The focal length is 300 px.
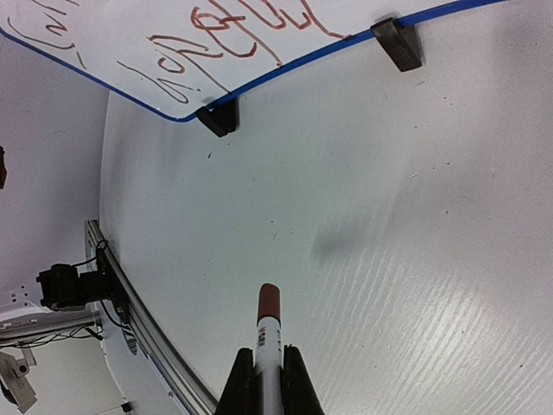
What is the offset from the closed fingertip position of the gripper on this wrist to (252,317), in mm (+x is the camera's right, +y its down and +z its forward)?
(-18, 46, 158)

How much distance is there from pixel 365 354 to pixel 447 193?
4.53 inches

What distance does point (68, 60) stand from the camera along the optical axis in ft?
0.620

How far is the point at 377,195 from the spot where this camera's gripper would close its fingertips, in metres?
0.108

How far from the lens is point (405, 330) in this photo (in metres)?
0.154

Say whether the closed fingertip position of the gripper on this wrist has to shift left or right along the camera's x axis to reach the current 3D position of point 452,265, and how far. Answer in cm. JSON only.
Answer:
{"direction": "right", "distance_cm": 9.3}

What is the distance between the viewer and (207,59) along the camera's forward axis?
0.179 m

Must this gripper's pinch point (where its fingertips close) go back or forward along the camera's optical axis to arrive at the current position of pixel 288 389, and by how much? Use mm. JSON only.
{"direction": "back", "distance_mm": 24}

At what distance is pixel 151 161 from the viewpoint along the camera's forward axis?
1.245 feet

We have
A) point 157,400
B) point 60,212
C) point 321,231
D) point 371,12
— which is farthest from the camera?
point 60,212

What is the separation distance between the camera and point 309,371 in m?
0.210

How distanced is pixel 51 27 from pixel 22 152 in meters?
0.492

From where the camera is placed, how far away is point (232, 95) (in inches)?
8.50

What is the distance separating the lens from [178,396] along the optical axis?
0.377 m

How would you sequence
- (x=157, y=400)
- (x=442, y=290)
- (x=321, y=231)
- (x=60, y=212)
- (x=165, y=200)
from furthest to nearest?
(x=60, y=212), (x=157, y=400), (x=165, y=200), (x=321, y=231), (x=442, y=290)

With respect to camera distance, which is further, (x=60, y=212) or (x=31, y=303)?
(x=60, y=212)

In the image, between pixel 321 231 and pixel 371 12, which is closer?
pixel 371 12

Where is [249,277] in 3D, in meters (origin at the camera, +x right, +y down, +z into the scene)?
(-0.018, 0.060, 0.250)

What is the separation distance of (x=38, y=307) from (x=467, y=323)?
62.5 cm

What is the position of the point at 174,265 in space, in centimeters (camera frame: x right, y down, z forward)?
(-12.0, 7.2, 35.3)

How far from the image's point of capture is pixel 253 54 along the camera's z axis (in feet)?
0.548

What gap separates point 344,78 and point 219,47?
0.264ft

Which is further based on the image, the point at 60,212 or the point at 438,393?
the point at 60,212

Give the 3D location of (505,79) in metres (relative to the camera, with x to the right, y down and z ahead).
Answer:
(0.115, -0.063, 0.103)

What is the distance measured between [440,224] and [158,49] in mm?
205

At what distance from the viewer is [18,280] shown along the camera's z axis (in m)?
0.542

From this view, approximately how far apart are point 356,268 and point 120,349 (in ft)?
2.255
